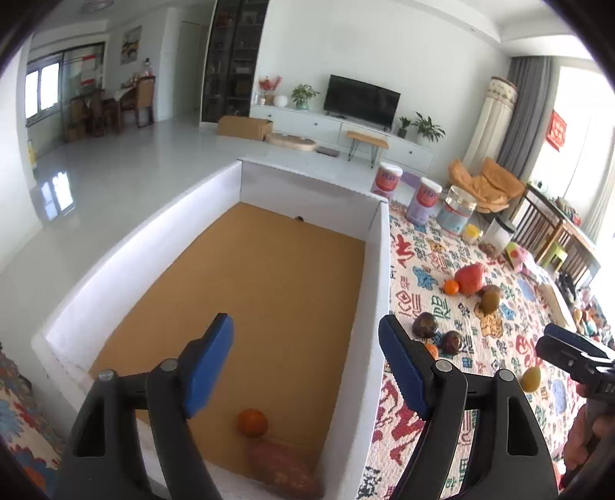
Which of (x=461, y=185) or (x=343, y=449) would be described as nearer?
(x=343, y=449)

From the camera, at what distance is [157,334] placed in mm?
249

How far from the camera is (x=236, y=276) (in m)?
0.349

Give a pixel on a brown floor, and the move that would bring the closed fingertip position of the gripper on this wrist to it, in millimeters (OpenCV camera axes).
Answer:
(295,301), offset (-13, 33, 205)

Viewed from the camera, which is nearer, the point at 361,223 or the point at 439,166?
the point at 361,223

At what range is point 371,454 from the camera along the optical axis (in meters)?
0.190

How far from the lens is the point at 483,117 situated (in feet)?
6.093

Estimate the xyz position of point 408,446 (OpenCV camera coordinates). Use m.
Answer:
(0.126, 0.232, 0.196)

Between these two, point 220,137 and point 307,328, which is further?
point 220,137

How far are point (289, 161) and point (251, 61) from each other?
157.7 cm

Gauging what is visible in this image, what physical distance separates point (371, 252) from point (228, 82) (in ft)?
10.692

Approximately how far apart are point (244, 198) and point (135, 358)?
37.9 centimetres

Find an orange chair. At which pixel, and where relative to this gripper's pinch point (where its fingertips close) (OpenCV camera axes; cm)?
(486,184), offset (187.2, -75.2, 170.4)

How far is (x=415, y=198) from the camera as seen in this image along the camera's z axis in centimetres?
56.5

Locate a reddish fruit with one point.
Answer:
(284, 467)

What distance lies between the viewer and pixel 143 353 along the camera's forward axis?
8.82 inches

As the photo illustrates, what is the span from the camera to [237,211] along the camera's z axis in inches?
18.67

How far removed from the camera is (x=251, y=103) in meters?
2.557

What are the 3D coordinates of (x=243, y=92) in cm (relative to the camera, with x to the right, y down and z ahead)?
(-78.7, -210.6, 249.4)

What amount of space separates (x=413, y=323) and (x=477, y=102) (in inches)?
127.10
